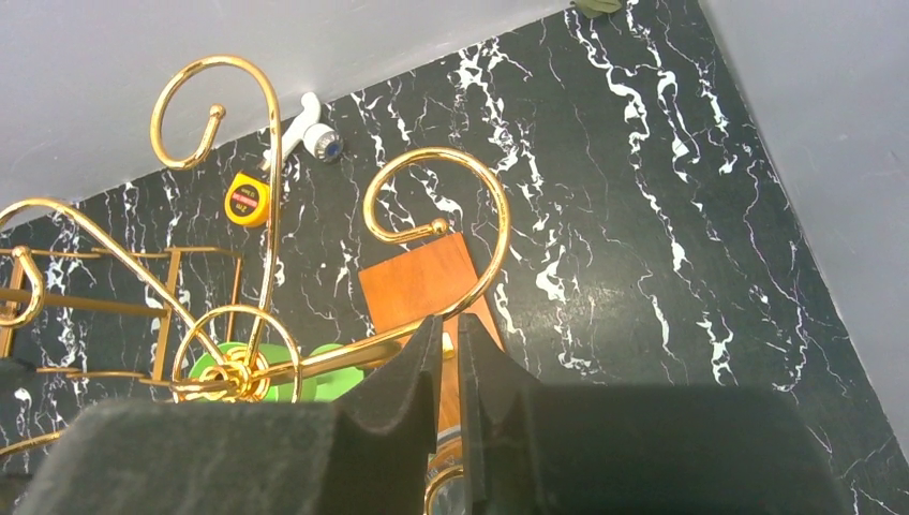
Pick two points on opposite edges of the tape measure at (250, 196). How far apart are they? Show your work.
Physical span ≈ 5.5 cm
Opposite edges: (238, 223), (258, 180)
Span in the image = √((258 - 238)² + (223 - 180)²) = 47 px
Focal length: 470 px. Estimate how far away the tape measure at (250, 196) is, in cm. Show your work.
Distance from the camera = focal length × physical span / span in the image = 470 × 5.5 / 47 = 55.0 cm
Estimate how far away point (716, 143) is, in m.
0.461
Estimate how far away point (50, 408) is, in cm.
58.5
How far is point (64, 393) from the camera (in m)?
0.584
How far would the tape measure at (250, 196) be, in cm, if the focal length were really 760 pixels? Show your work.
Distance from the camera = focal length × physical span / span in the image = 760 × 5.5 / 47 = 88.9 cm
